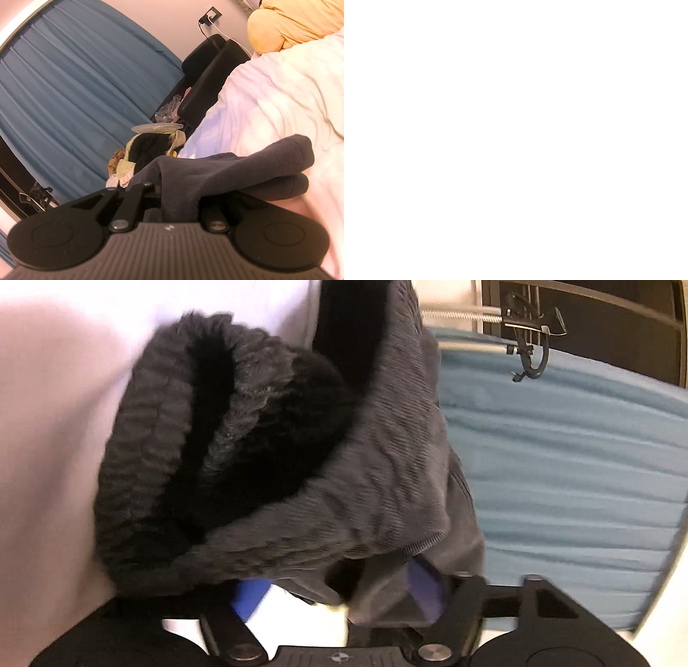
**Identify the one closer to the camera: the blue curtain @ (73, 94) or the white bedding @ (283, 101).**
white bedding

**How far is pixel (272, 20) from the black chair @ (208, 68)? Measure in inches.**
20.4

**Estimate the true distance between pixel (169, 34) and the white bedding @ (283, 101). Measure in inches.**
56.4

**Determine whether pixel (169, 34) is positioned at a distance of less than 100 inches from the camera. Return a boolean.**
true

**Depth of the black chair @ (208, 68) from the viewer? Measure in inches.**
34.4

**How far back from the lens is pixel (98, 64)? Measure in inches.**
49.6

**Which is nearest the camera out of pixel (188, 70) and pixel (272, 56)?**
pixel (272, 56)

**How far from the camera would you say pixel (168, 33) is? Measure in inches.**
51.7

